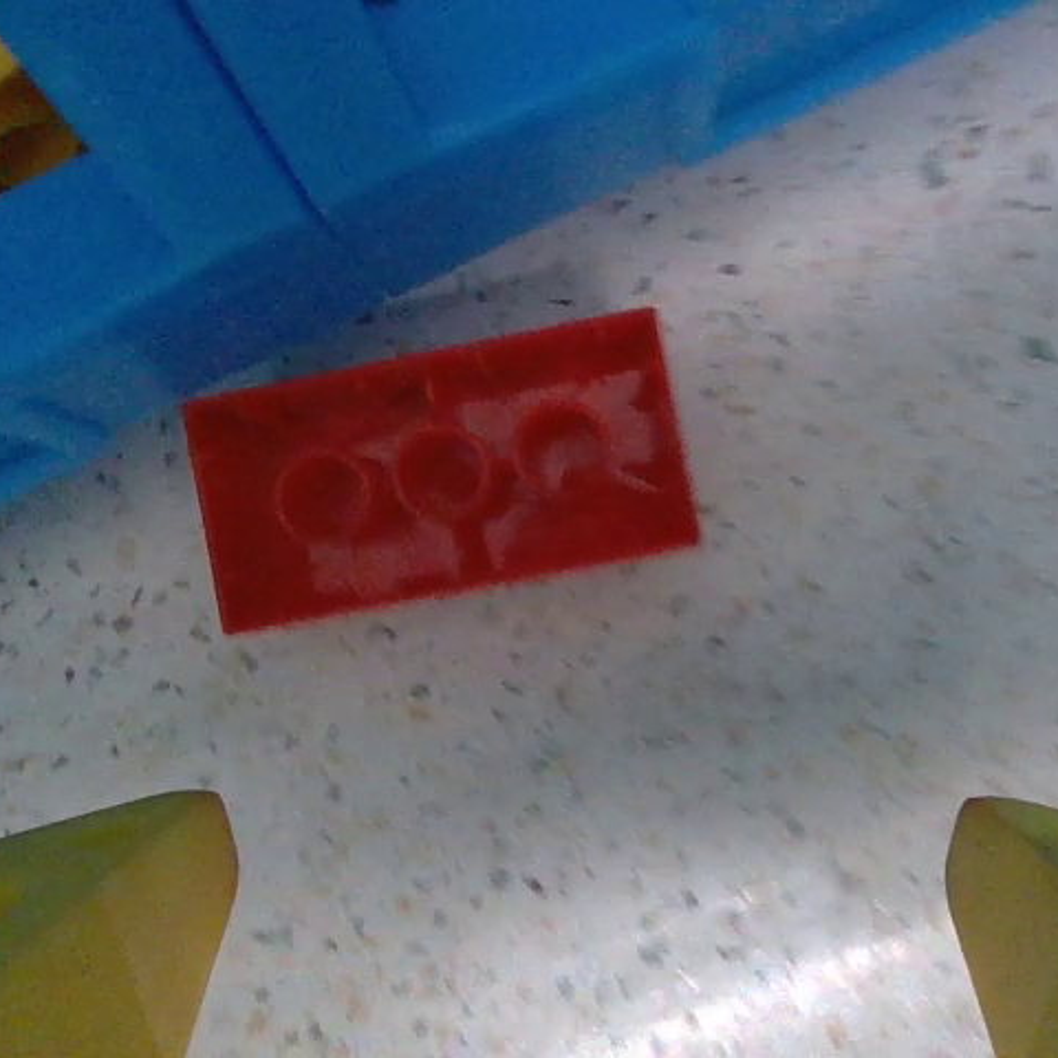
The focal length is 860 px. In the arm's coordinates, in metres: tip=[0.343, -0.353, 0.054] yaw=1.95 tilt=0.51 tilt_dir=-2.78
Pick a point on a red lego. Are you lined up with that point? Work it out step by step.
Red lego: at (499, 461)
Going straight down, the gripper lands at: (586, 759)
Gap right in the image: about -0.012 m
Gap up in the image: about 0.043 m
Image right, in the arm's axes = (cos(yaw), sin(yaw)) = (cos(1.95), sin(1.95)) = (-0.370, 0.929)
Image up, in the arm's axes = (-sin(yaw), cos(yaw)) = (-0.929, -0.370)
Move = gap right * image right + gap up * image up = -0.012 * (-0.370, 0.929) + 0.043 * (-0.929, -0.370) = (-0.036, -0.027) m
Goal = tip + move = (0.343, -0.353) + (-0.036, -0.027) = (0.307, -0.380) m
Length of the move = sqrt((-0.036)^2 + (-0.027)^2) = 0.045 m
Lined up (within 0.02 m)? 0.045 >= 0.02, so no
